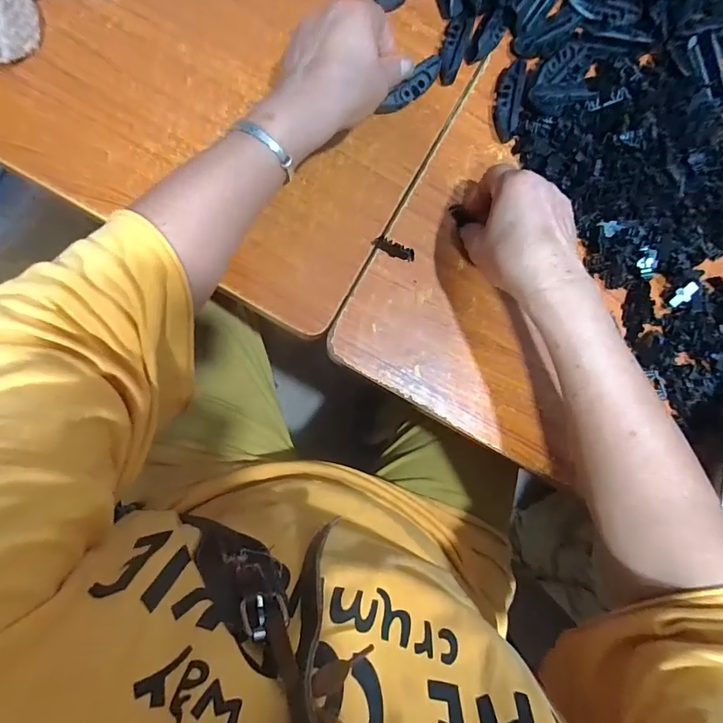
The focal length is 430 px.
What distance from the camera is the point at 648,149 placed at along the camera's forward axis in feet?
1.314

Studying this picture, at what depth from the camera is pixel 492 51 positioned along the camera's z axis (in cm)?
41.2

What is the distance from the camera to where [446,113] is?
402mm

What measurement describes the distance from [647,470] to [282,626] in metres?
0.229

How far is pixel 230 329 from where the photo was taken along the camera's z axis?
484 millimetres

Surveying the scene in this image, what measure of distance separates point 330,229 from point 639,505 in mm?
306

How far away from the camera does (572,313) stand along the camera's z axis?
280 millimetres

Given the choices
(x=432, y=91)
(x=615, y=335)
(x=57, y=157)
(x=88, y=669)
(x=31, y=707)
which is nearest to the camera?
(x=31, y=707)

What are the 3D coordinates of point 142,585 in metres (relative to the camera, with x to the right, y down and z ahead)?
(-0.103, 0.105, 0.204)

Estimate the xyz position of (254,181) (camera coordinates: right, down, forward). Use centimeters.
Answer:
(-7.1, -12.0, 29.1)

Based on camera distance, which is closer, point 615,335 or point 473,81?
point 615,335

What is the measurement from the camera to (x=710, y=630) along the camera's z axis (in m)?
0.232

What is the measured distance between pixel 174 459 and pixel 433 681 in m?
0.282

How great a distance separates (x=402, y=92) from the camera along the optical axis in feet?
1.252

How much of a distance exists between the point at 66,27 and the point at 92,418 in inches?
14.46

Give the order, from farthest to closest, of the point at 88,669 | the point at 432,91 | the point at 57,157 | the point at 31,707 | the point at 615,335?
the point at 432,91
the point at 57,157
the point at 615,335
the point at 88,669
the point at 31,707

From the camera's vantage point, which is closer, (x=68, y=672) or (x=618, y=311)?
(x=68, y=672)

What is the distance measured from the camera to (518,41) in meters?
0.407

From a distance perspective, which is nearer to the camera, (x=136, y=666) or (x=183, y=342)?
(x=136, y=666)

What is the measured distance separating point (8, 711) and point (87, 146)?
38.8cm

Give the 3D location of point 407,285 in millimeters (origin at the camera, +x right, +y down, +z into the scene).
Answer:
(40, -66, 379)

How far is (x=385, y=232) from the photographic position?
382mm

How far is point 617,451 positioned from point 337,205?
28.7 centimetres
